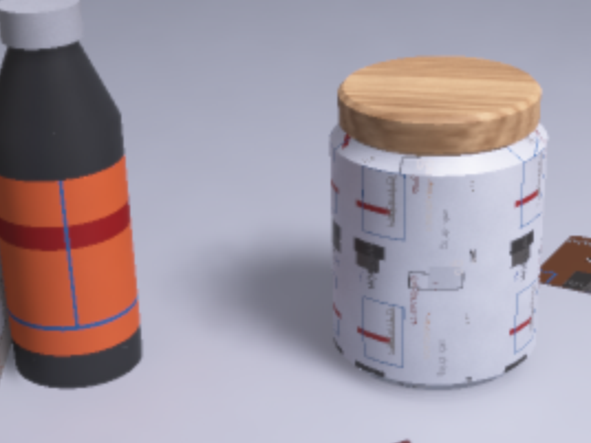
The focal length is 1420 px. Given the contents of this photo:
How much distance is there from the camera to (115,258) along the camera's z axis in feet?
1.786

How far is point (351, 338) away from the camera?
21.67 inches

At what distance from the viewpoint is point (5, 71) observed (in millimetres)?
521

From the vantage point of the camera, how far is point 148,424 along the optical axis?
52.9 centimetres

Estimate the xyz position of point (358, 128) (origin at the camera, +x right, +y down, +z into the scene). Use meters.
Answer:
(0.023, -0.033, 0.517)

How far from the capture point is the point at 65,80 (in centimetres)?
51.7

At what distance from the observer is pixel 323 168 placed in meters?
0.763

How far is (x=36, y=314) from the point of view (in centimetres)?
54.4

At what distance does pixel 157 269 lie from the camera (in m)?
0.653

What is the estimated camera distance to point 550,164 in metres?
0.758
